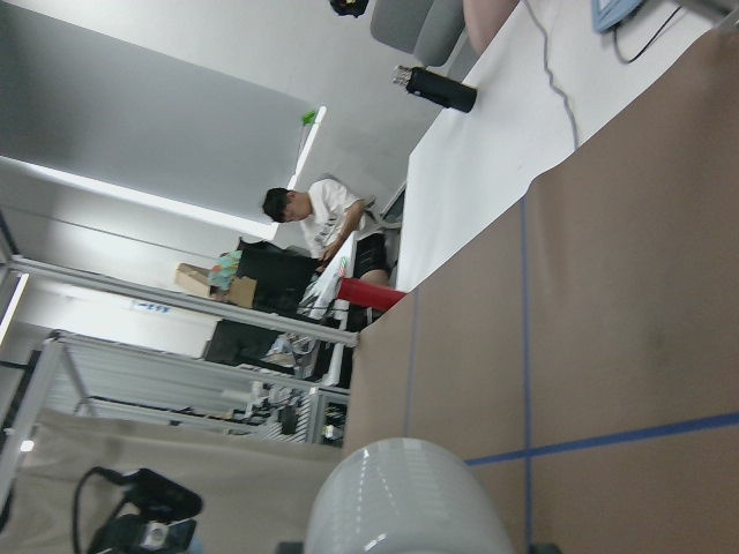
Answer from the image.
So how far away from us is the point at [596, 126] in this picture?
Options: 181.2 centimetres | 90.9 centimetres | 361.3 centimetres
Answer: 90.9 centimetres
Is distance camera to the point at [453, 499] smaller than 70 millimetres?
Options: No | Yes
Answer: No
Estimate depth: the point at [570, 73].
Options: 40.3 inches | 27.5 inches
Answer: 40.3 inches
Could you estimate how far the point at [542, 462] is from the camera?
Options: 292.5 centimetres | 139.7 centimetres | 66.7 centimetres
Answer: 66.7 centimetres
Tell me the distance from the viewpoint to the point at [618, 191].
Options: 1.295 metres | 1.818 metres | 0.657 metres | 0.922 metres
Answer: 0.657 metres
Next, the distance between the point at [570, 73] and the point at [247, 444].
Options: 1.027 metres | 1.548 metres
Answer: 1.548 metres
